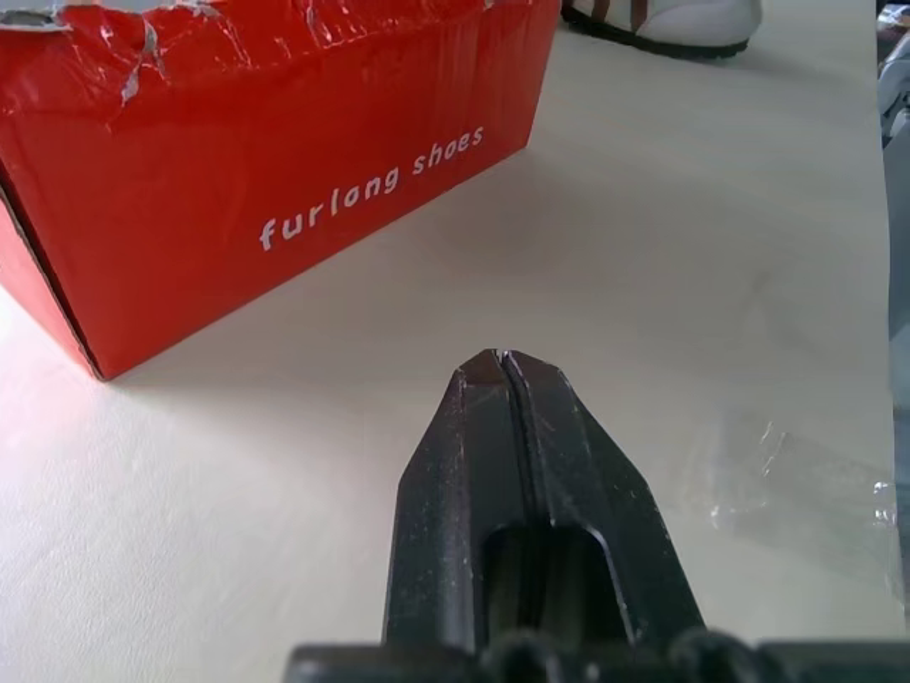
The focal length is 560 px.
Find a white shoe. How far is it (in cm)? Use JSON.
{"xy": [690, 29], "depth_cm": 31.9}
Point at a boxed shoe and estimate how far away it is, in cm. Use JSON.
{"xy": [196, 150], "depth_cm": 11.8}
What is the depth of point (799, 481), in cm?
13.8
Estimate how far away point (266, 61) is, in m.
0.120
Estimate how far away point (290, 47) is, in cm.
12.2
